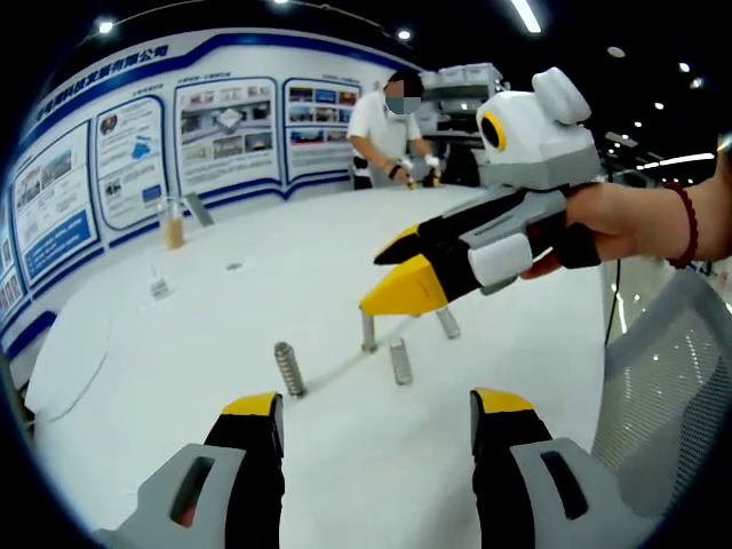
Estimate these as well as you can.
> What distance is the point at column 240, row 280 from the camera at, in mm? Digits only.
388
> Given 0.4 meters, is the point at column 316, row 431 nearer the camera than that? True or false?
True.
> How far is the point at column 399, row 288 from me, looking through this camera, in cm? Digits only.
13.2
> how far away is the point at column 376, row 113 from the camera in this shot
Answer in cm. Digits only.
122.4
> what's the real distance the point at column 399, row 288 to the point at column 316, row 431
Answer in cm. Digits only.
13.2
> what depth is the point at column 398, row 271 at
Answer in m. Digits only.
0.135
